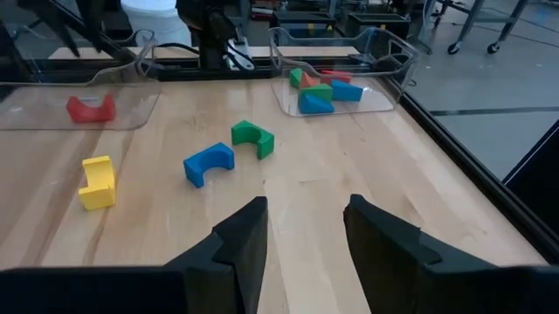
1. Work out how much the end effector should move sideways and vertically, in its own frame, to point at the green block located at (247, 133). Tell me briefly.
It's 63 millimeters to the left and 61 millimeters down.
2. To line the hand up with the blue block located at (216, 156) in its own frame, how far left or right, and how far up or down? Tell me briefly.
You'd move 99 millimeters to the left and 76 millimeters down.
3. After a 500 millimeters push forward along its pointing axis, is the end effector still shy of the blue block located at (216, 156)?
No
